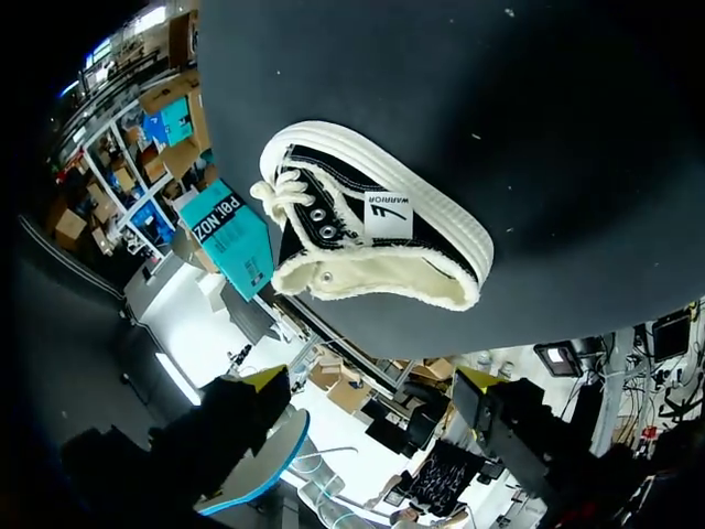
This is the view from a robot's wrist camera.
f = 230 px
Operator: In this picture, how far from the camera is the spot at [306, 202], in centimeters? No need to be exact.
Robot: Its depth is about 16 cm.
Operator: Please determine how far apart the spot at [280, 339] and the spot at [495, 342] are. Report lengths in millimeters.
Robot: Straight line: 3122 mm.
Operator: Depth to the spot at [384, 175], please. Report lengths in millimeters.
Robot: Around 164 mm.
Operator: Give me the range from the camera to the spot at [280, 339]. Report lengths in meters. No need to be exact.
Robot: Maybe 2.97 m.
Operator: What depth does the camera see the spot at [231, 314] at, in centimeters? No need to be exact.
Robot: 285 cm.
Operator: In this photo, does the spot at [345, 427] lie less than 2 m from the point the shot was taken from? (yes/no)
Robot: No
